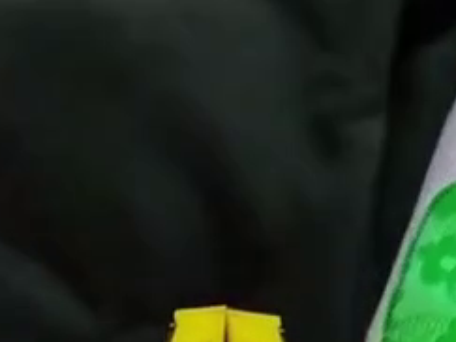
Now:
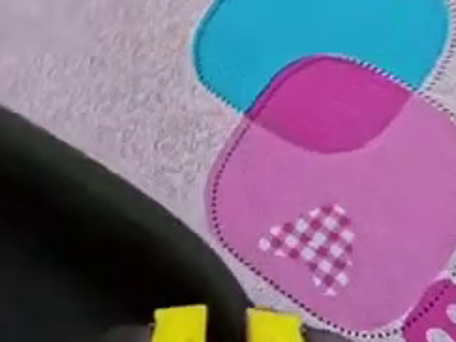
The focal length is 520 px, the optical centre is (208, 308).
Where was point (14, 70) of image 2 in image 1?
out of view
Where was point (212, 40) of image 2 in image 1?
out of view
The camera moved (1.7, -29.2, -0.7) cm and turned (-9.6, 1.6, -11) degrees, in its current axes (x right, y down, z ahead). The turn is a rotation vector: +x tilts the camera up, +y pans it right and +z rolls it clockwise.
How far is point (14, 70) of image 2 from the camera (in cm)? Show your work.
Match in image 1: out of view, so can't triangulate
Estimated depth: about 34.4 cm
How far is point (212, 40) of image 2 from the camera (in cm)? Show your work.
Match in image 1: out of view, so can't triangulate
Estimated depth: about 29.5 cm
